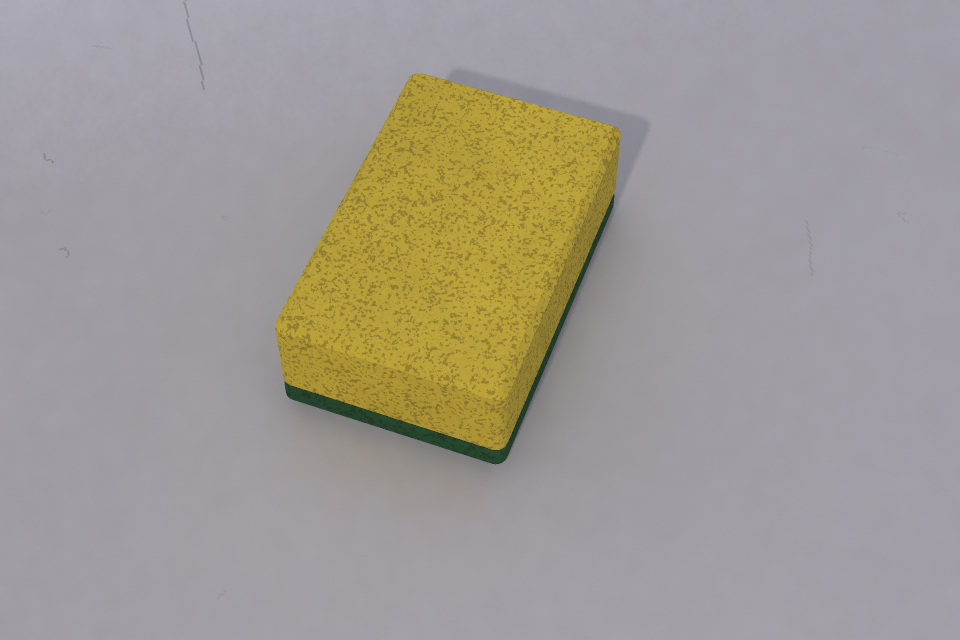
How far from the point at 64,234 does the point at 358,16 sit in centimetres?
11.9

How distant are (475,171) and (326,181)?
0.060 meters

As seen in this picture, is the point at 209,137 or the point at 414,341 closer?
the point at 414,341

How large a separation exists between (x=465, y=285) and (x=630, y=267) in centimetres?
6.5

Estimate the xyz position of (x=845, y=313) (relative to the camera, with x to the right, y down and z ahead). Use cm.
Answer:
(10.1, -0.2, 47.0)

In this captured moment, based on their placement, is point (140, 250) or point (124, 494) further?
point (140, 250)

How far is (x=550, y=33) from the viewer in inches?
20.99

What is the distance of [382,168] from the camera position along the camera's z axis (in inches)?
17.97

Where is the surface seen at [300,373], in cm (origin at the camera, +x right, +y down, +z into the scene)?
(-4.6, 1.4, 43.9)

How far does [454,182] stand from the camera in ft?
1.488

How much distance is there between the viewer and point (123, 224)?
48.8 centimetres

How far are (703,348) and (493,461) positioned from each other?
0.225 ft

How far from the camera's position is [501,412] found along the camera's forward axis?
42.0cm

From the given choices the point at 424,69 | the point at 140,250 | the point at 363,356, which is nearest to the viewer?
the point at 363,356

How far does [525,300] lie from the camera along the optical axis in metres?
0.431

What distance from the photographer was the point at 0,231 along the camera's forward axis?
0.486m

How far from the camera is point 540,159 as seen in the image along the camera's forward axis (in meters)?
0.458
